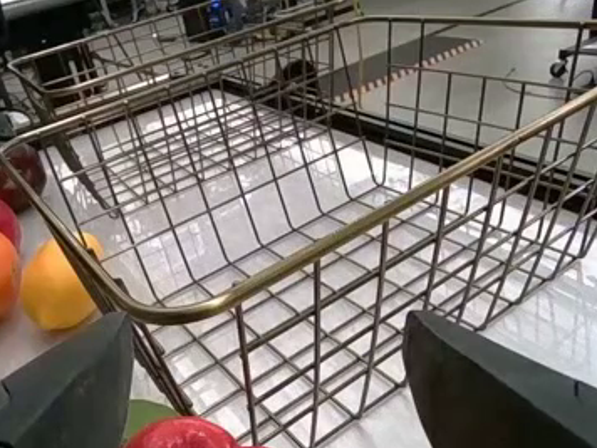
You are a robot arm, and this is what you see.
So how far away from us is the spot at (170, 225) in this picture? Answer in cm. 42.4 centimeters.
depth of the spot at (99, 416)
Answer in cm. The camera is 8.0 centimeters from the spot at (99, 416).
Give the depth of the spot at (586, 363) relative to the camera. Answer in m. 0.268 meters or so.
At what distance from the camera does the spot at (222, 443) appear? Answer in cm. 16.4 centimeters or so.
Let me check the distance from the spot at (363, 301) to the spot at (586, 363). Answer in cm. It comes to 11.1 centimeters.
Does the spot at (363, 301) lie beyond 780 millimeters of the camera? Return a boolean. False
